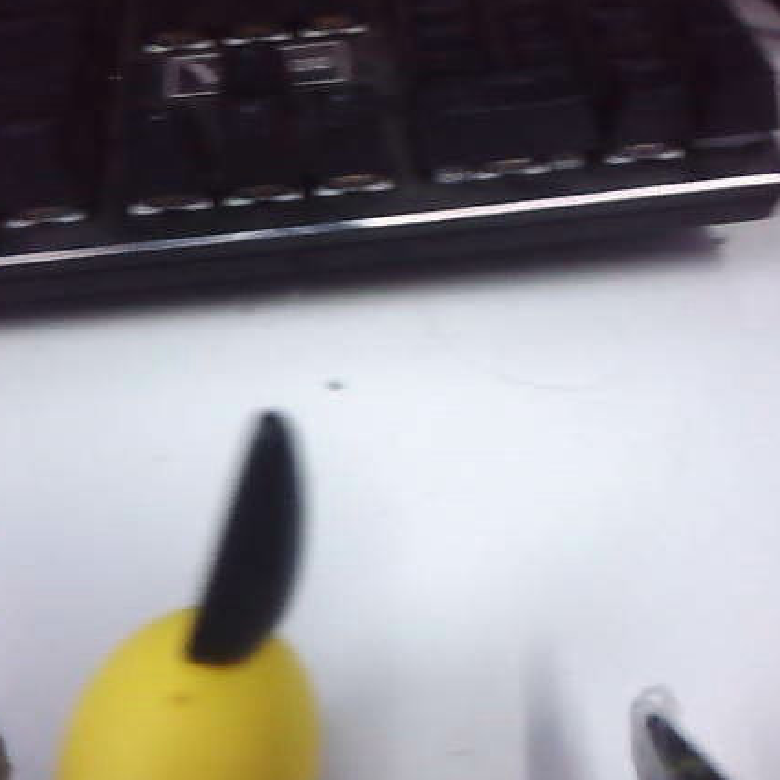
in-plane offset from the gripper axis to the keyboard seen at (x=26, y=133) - 6.8 centimeters to the left / 3.9 centimeters up
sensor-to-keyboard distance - 16.9 centimeters
